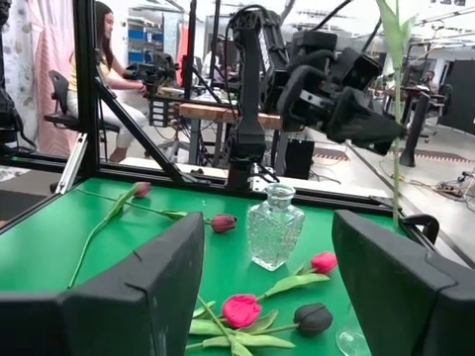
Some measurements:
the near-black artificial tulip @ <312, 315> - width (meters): 0.042
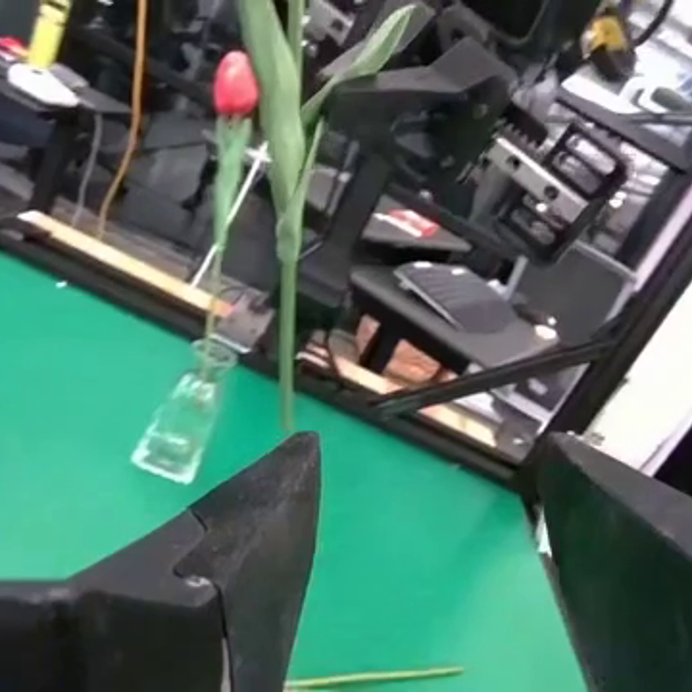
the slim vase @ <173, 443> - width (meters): 0.041
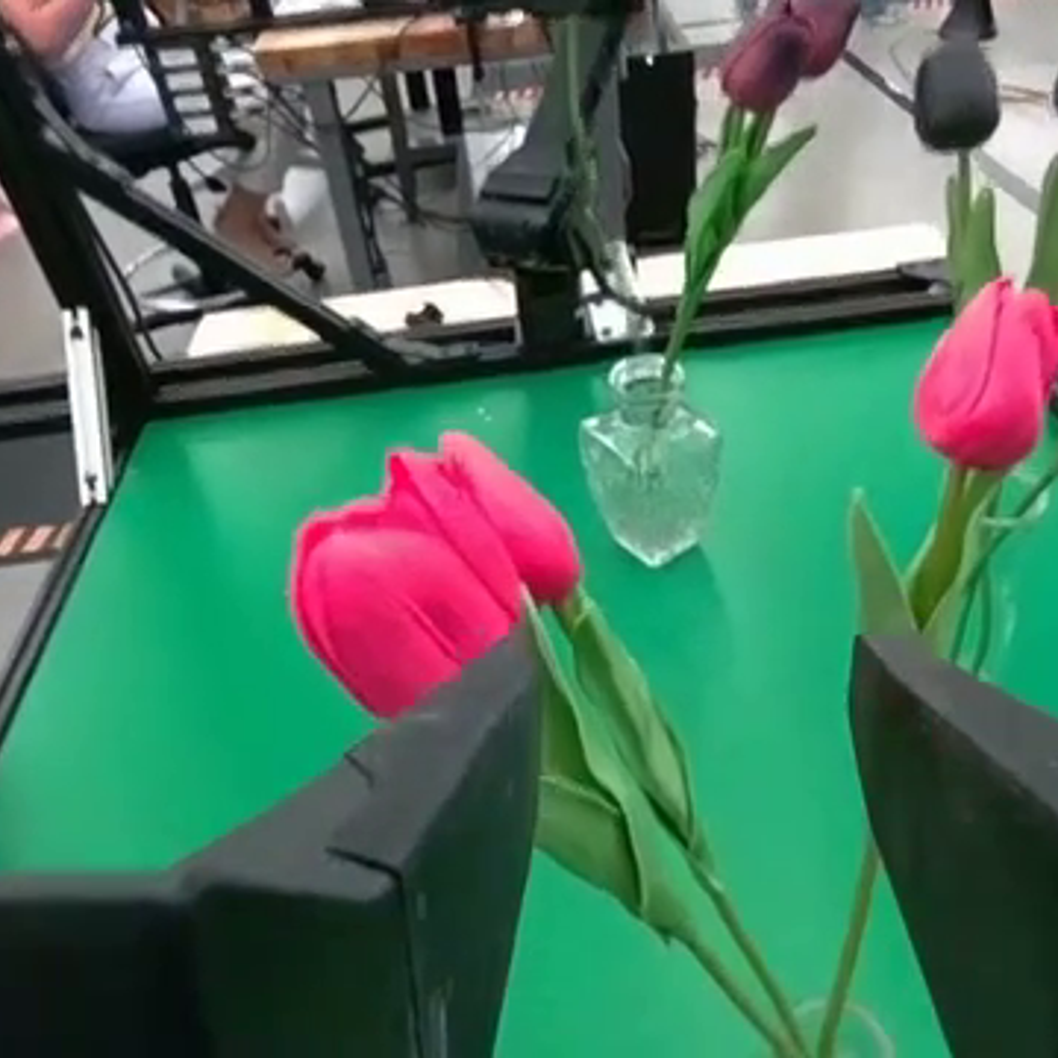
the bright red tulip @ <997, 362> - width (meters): 0.028
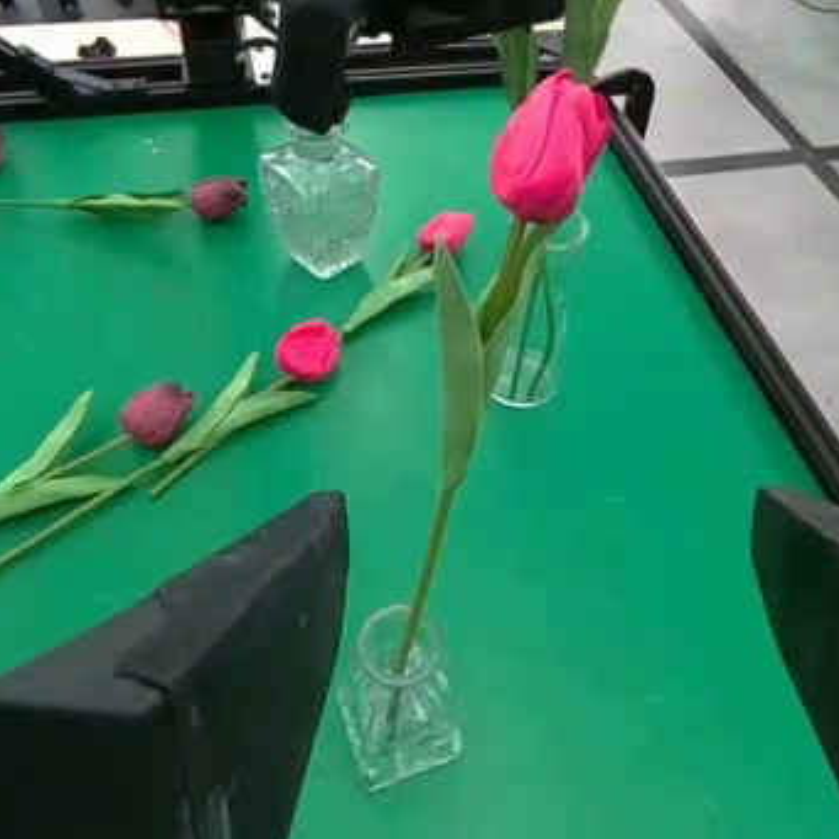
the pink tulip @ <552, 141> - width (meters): 0.029
